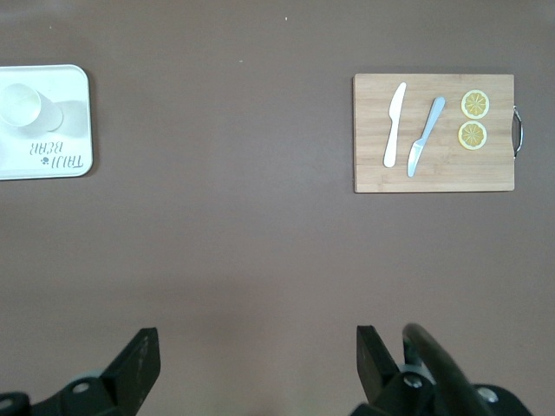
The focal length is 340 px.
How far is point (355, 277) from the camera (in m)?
0.687
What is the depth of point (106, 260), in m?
0.671
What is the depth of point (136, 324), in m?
0.674
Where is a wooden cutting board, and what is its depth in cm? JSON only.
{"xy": [449, 168], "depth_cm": 67.9}
